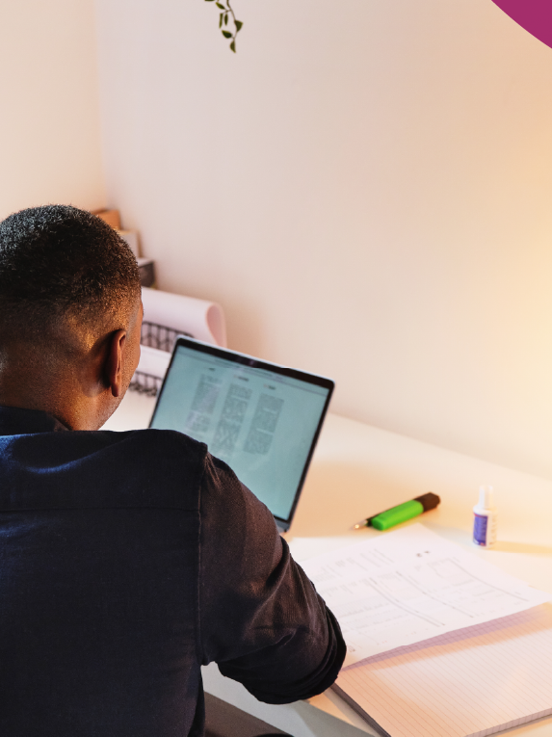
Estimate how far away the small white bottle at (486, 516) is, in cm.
136.8
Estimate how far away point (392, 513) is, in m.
1.452
